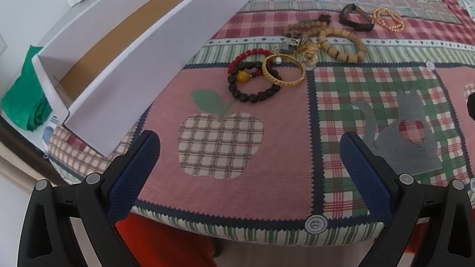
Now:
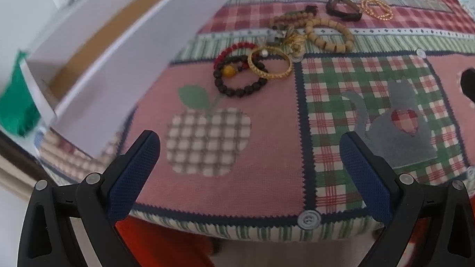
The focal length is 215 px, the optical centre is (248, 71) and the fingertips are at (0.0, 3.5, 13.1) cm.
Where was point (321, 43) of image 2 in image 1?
[334, 52]
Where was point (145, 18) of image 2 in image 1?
[162, 21]
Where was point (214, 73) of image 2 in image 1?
[228, 78]
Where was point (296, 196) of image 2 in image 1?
[304, 201]
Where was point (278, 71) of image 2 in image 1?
[291, 78]
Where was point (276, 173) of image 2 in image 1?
[286, 178]
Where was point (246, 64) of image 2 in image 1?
[260, 70]
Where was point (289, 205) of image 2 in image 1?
[297, 210]
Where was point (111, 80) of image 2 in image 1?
[125, 79]
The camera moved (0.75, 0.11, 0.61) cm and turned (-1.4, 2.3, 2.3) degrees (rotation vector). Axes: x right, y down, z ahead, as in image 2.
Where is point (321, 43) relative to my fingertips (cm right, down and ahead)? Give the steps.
Match in image 1: (334, 52)
Lens distortion: small
Without the rotation = (334, 52) rotated by (1.4, -2.3, -2.3) degrees = (323, 44)
Parallax in x = 323 - 321 = 2 px, too small to triangulate
Estimated depth ~ 33.0 cm
Right of the camera ~ 11.7 cm
Down from the camera ~ -4.5 cm
From the fingertips = (right, down, depth) - fingertips = (11.7, -4.5, 33.0) - (0.0, 3.5, 13.1) = (11.7, -8.0, 19.9) cm
Would the fingertips close on that exact spot? no
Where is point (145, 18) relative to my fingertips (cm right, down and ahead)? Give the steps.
Match in image 1: (162, 21)
Lens distortion: too large to triangulate
Estimated depth ~ 27.6 cm
Right of the camera ~ -14.8 cm
Down from the camera ~ -7.6 cm
From the fingertips = (right, down, depth) - fingertips = (-14.8, -7.6, 27.6) - (0.0, 3.5, 13.1) = (-14.8, -11.1, 14.5) cm
Would the fingertips close on that exact spot? no
